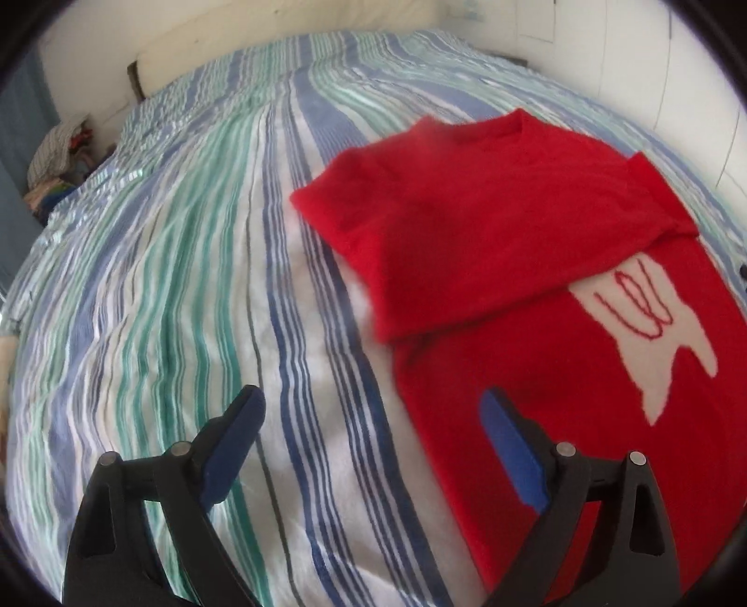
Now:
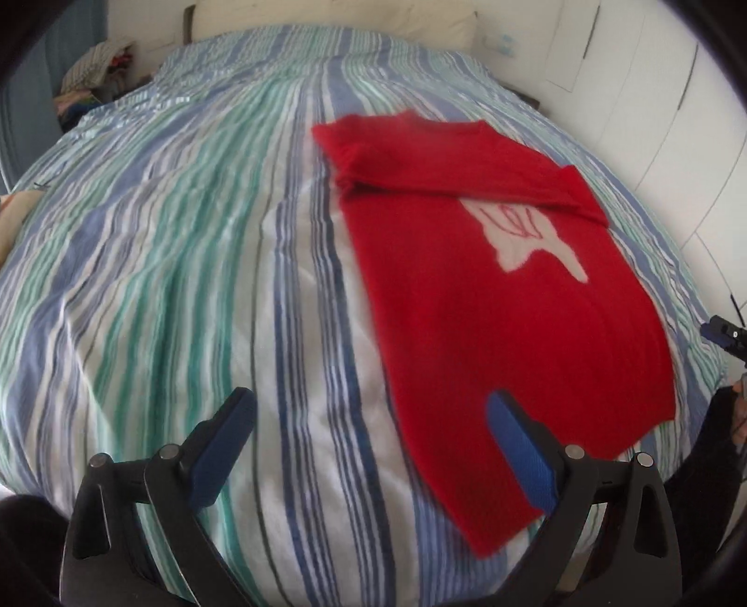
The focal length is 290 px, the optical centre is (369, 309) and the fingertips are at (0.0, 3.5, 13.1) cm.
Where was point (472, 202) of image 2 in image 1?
[585, 287]
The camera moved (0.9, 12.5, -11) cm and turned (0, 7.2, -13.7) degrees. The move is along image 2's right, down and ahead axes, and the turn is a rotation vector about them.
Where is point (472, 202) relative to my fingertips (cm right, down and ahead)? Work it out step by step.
In image 1: (585, 287)
Lens distortion: too large to triangulate
Depth: about 26.4 cm
Right of the camera: about 10.4 cm
Down from the camera: about -10.8 cm
From the fingertips = (right, down, depth) - fingertips = (10.4, -10.8, 26.4) - (0.0, 3.5, 13.1) = (10.4, -14.3, 13.3) cm
Between the fingers? no
